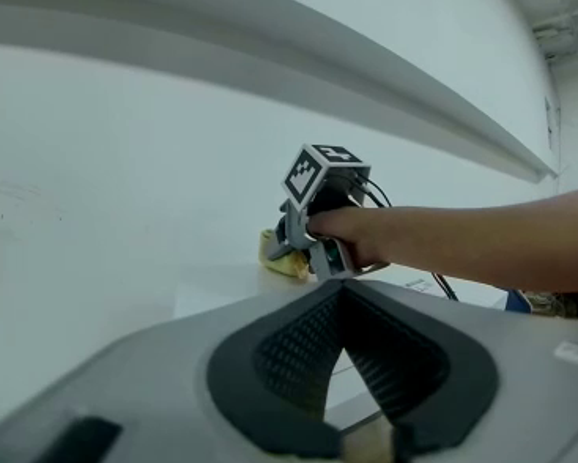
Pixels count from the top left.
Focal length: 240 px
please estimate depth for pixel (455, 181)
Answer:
approximately 84.0 cm
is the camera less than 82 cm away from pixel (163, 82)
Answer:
yes
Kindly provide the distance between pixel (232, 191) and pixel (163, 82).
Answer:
approximately 27.7 cm
